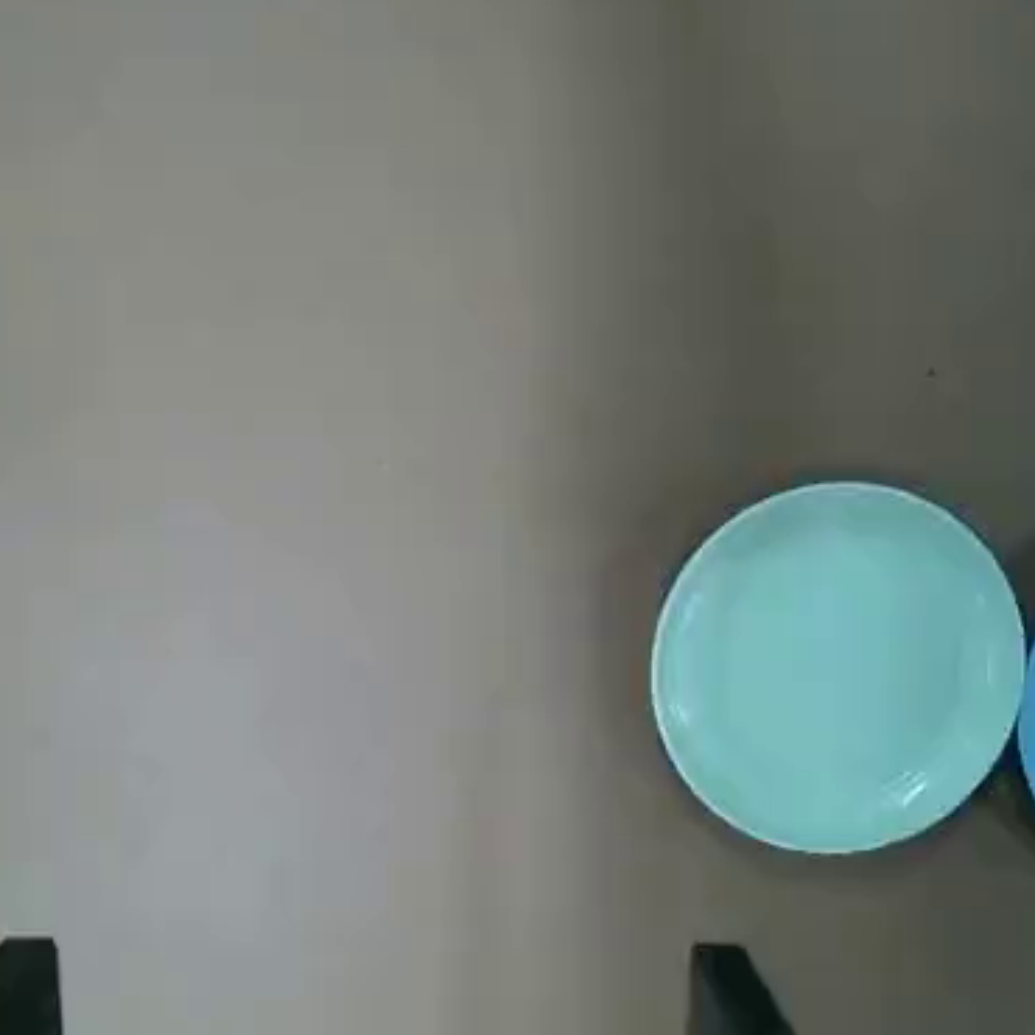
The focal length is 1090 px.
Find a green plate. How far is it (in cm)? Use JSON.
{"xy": [840, 633], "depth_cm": 59.3}
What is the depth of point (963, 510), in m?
0.597
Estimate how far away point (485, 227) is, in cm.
58.4
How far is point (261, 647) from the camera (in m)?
0.605
